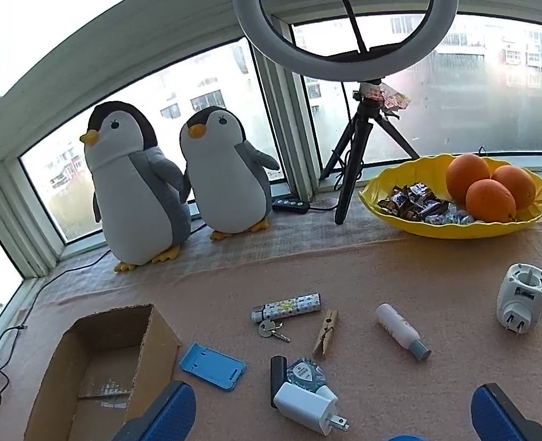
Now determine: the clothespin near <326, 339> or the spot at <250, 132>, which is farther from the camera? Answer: the spot at <250, 132>
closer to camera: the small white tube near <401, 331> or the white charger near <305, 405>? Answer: The nearer one is the white charger.
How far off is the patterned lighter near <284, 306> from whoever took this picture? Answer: 36.2 centimeters, roughly.
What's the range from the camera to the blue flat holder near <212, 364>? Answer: Roughly 32.9 centimeters from the viewpoint.
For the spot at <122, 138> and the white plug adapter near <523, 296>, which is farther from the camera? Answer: The spot at <122, 138> sits farther back.
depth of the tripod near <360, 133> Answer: Approximately 45.2 centimeters.
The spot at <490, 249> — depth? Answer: Maybe 35.0 centimeters.
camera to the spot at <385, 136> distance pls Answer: It's 56.0 centimeters away.
